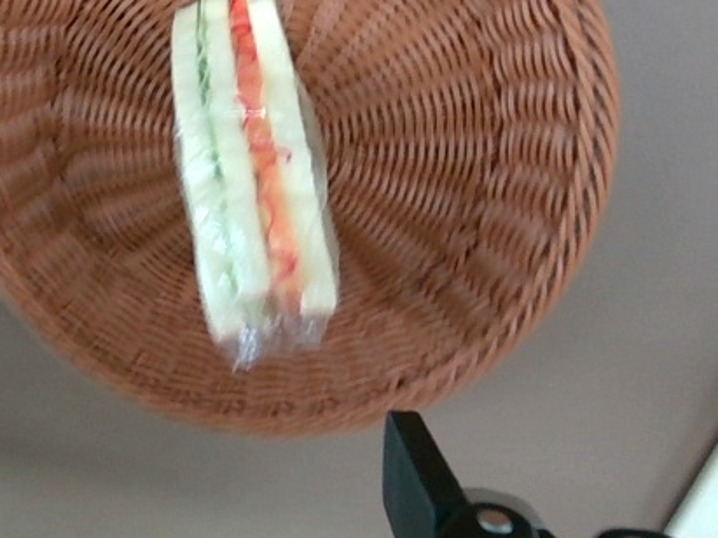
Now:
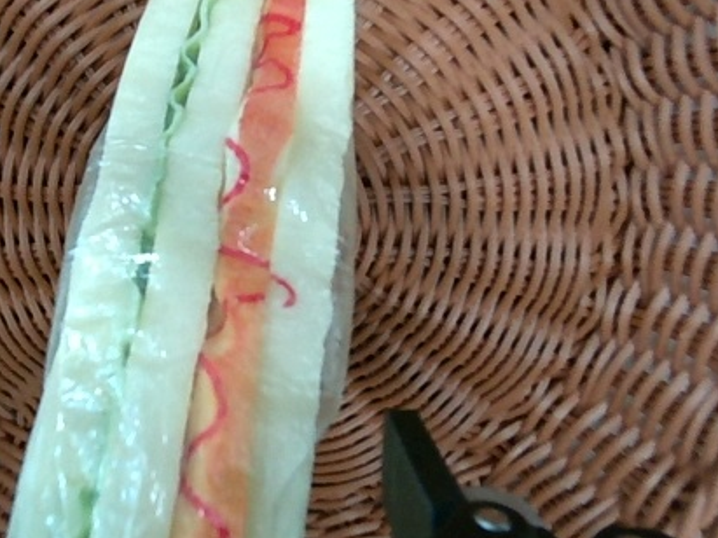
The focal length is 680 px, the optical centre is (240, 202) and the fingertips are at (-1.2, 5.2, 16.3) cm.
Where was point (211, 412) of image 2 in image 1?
[269, 216]
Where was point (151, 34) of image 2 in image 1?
[180, 61]
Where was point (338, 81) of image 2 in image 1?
[278, 47]
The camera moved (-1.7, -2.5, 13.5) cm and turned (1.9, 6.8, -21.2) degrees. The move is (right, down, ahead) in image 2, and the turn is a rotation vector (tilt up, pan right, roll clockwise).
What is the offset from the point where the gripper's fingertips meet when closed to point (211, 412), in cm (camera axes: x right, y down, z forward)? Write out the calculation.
Match in image 1: (269, 216)
Lens distortion: small
Corrected for the turn = (269, 216) rotated by (-1.9, -6.8, 21.2) degrees = (179, 233)
Parallax in y = 233 - 412 = -179 px
Pixels from centre = 233 - 202 = 31 px
Depth = (focal length * move down - pixels from centre * move ahead) / parallax = (680 * (-2.5) - 31 * 13.5) / (-179) = (-1700 - 418.5) / (-179) = -2118.5 / (-179) = 11.8 cm
Right of the camera = (x - centre x) * depth / focal length = (211 - 240) * 11.8 / 680 = -0.5 cm
Down from the camera = (y - centre y) * depth / focal length = (412 - 202) * 11.8 / 680 = 3.6 cm
Offset = (right, down, depth) - fingertips = (-0.5, 3.6, 11.8) - (-1.2, 5.2, 16.3) = (0.7, -1.6, -4.5) cm
Would the fingertips close on that exact spot? no
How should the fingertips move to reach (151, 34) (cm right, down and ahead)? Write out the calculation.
Match in image 1: (180, 61)
Lens distortion: small, but the point shifts too little to triangulate reliably
Depth ~ 14.9 cm
Right of the camera = (x - centre x) * depth / focal length = (151 - 240) * 14.9 / 680 = -2.0 cm
Down from the camera = (y - centre y) * depth / focal length = (34 - 202) * 14.9 / 680 = -3.7 cm
Offset = (right, down, depth) - fingertips = (-2.0, -3.7, 14.9) - (-1.2, 5.2, 16.3) = (-0.8, -8.9, -1.4) cm
Would the fingertips close on that exact spot? no
